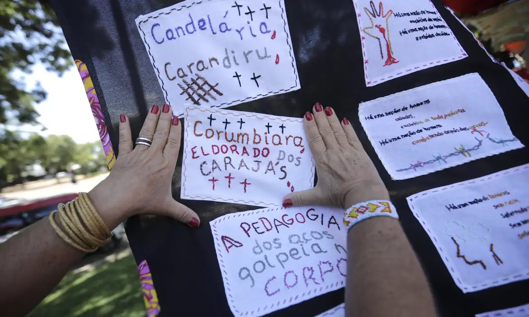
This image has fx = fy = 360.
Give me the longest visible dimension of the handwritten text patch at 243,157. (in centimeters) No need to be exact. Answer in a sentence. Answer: The overall length of the handwritten text patch at 243,157 works out to 19 centimetres.
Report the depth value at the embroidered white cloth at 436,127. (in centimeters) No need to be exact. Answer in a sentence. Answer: The distance between the lens and the embroidered white cloth at 436,127 is 54 centimetres.
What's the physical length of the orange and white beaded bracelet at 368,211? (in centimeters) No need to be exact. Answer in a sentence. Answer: In real life, the orange and white beaded bracelet at 368,211 is about 6 centimetres long.
